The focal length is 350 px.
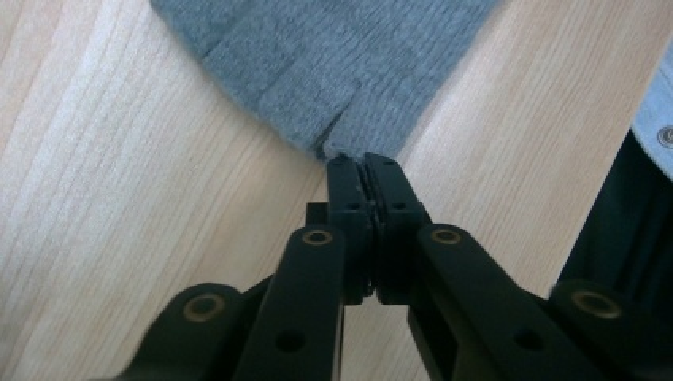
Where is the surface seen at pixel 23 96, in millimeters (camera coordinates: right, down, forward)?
(-101, -30, 110)

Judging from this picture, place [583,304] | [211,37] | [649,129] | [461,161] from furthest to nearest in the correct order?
[649,129]
[461,161]
[211,37]
[583,304]

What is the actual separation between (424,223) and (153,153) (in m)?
0.093

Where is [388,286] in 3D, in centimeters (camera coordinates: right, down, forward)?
(1.3, 2.4, 8.7)

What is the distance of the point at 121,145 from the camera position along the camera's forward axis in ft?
0.379

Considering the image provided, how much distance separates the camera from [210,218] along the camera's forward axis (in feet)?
0.399

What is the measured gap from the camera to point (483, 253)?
0.235 ft

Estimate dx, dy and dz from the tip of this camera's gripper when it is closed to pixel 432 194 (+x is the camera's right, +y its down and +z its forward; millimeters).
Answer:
(28, -1, 24)

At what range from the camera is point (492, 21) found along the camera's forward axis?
136 millimetres

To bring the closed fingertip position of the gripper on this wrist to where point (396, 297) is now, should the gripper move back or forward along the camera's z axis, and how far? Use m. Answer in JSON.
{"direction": "back", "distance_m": 0.024}

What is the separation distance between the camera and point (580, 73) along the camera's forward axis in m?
0.144

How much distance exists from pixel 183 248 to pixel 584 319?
0.114 metres

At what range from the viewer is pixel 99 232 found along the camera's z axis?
0.380 ft

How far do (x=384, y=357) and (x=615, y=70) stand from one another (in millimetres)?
155

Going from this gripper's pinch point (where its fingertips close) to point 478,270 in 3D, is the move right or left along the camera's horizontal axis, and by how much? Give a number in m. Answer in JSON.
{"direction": "right", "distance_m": 0.017}

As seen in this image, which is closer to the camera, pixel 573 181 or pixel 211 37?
pixel 211 37

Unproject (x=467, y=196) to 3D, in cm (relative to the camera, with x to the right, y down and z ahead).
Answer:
(5.2, 0.2, 13.8)

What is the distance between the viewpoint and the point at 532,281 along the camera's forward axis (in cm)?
14.5

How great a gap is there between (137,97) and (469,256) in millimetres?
114

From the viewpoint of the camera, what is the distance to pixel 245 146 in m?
0.122

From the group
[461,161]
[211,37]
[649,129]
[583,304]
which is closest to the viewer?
[583,304]

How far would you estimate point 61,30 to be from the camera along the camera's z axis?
0.111 metres

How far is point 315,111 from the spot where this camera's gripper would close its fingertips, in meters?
0.036

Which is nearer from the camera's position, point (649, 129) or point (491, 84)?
point (491, 84)

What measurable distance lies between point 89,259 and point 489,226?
14.8 cm

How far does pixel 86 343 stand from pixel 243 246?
62 mm

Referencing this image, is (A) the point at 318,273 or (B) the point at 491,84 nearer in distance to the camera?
(A) the point at 318,273
